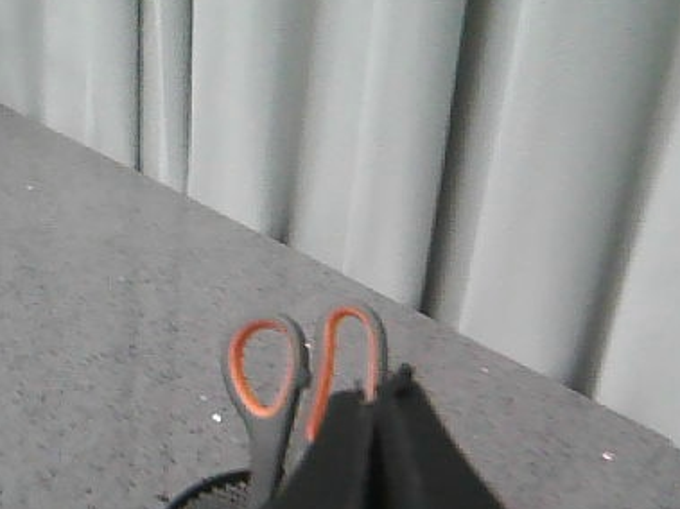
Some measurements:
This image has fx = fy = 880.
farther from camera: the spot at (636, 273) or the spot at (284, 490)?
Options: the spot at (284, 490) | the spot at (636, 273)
the spot at (636, 273)
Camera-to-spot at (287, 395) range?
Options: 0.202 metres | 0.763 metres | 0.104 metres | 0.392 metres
0.392 metres
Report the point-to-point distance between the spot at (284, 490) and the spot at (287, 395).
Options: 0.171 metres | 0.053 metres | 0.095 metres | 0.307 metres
0.307 metres
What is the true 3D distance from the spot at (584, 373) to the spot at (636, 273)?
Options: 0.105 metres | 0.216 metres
0.105 metres
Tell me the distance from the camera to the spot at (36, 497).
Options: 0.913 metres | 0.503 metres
0.503 metres
